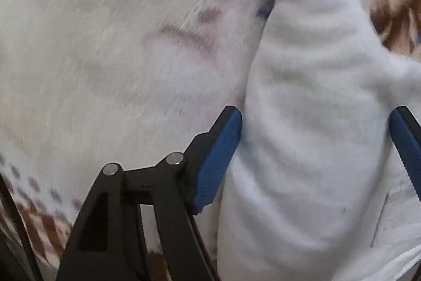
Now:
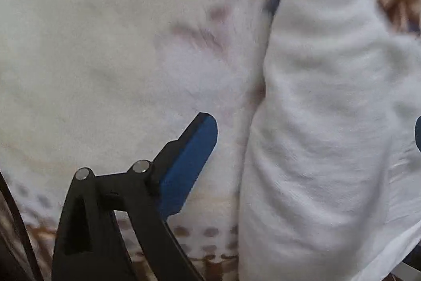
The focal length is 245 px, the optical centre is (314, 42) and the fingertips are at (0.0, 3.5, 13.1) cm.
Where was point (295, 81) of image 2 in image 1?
[275, 93]
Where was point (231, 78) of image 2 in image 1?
[218, 82]
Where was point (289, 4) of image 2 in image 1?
[276, 11]
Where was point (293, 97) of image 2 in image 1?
[272, 110]
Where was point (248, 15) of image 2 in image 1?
[240, 19]
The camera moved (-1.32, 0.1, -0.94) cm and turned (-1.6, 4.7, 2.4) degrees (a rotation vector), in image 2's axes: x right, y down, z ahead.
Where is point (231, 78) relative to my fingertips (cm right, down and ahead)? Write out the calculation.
Same point in image 1: (218, 82)
Lens distortion: small
Corrected for the turn = (218, 82) rotated by (1.6, -4.7, -2.4) degrees = (196, 81)
Shift in x = 196 - 231 = -35 px
Pixels from centre = 196 - 314 = -118 px
Depth = (focal length × move right - pixels from centre × move ahead) / shift = (245 × (-1.32) - (-118) × (-0.94)) / (-35) = (-323.4 - 110.92) / (-35) = -434.32 / (-35) = 12.4 cm
Right of the camera ≈ -4.5 cm
Down from the camera ≈ 1.9 cm
From the fingertips = (right, down, depth) - fingertips = (-4.5, 1.9, 12.4) - (0.0, 3.5, 13.1) = (-4.5, -1.6, -0.7) cm
Between the fingers? maybe
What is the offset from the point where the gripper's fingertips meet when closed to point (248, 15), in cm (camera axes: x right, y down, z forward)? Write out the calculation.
Same point in image 1: (240, 19)
Lens distortion: small
Corrected for the turn = (240, 19) rotated by (1.6, -4.7, -2.4) degrees = (216, 15)
Shift in x = 216 - 248 = -32 px
Pixels from centre = 216 - 314 = -98 px
Depth = (focal length × move right - pixels from centre × move ahead) / shift = (245 × (-1.32) - (-98) × (-0.94)) / (-32) = (-323.4 - 92.12) / (-32) = -415.52 / (-32) = 13.0 cm
Right of the camera = (x - centre x) × depth / focal length = (248 - 314) × 13.0 / 245 = -3.5 cm
Down from the camera = (y - centre y) × depth / focal length = (15 - 42) × 13.0 / 245 = -1.4 cm
From the fingertips = (right, down, depth) - fingertips = (-3.5, -1.4, 13.0) - (0.0, 3.5, 13.1) = (-3.5, -4.9, -0.1) cm
Between the fingers? no
